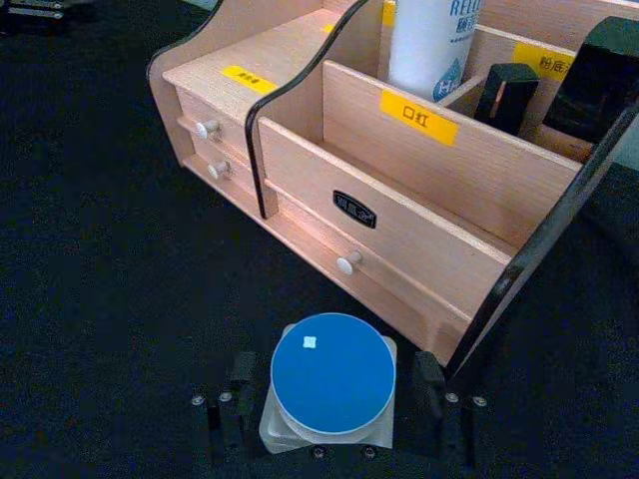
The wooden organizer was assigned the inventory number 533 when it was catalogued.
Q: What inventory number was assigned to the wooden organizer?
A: Number 533
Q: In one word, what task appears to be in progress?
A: Organizing
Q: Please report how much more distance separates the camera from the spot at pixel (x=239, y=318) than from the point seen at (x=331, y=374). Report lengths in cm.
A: 8.4
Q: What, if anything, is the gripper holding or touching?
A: The gripper appears to be holding an object with a round blue top between its fingers.
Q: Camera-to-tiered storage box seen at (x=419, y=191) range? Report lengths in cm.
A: 25.0
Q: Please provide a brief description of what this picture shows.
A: A wooden desktop organizer with drawers, yellow labels and several items in its compartments stands on a black surface, with a blue-topped object in front of it near a gripper.
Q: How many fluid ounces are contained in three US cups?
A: Three US cups contain 24 US fluid ounces.
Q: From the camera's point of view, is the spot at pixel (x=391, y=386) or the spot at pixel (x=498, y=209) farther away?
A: spot at pixel (x=498, y=209)
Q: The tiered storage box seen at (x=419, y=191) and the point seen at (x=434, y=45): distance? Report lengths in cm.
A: 8.4
